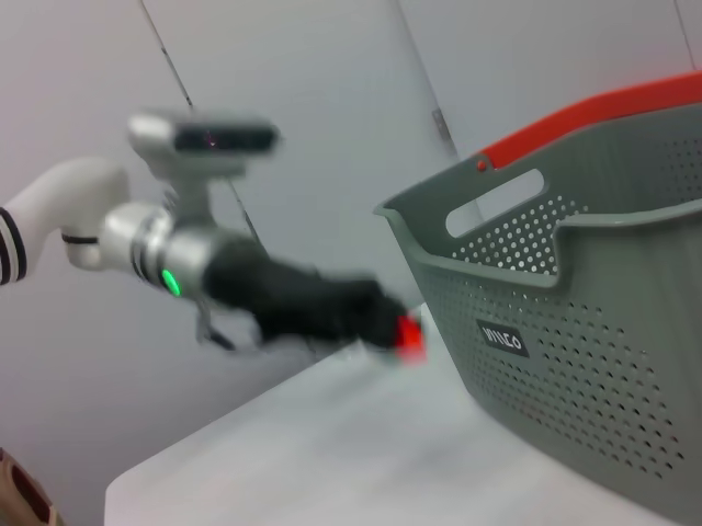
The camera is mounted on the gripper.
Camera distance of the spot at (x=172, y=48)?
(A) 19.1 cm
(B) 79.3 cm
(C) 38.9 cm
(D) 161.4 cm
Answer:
B
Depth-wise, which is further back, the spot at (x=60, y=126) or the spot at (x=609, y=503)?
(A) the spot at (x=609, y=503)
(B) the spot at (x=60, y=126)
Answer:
B
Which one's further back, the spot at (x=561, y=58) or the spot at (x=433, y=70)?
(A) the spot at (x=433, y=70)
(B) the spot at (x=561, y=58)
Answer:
A
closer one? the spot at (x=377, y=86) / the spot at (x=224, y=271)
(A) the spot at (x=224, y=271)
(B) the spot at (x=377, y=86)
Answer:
A
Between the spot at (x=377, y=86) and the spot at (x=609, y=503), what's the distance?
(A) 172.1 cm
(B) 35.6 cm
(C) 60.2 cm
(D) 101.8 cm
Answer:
C
